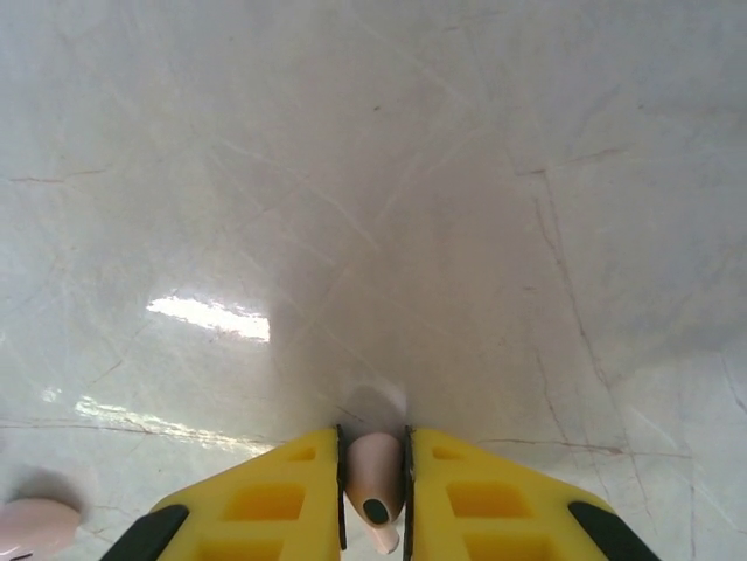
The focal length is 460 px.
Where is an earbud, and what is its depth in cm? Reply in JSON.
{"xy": [376, 492], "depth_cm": 7.9}
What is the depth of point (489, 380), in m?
0.09
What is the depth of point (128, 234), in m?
0.08
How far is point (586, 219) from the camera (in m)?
0.07
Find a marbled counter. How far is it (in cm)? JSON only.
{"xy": [351, 175], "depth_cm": 7.1}
